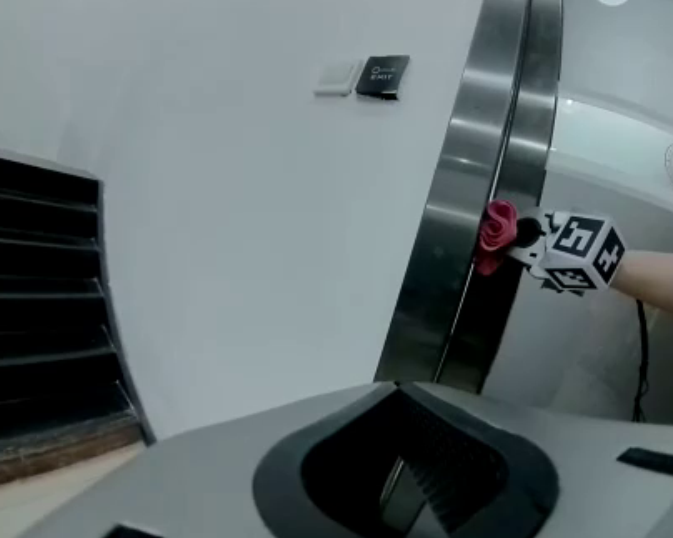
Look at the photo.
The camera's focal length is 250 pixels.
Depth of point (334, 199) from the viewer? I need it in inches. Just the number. 16.6
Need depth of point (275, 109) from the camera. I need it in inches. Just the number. 20.0
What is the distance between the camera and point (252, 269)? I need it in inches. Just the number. 20.4
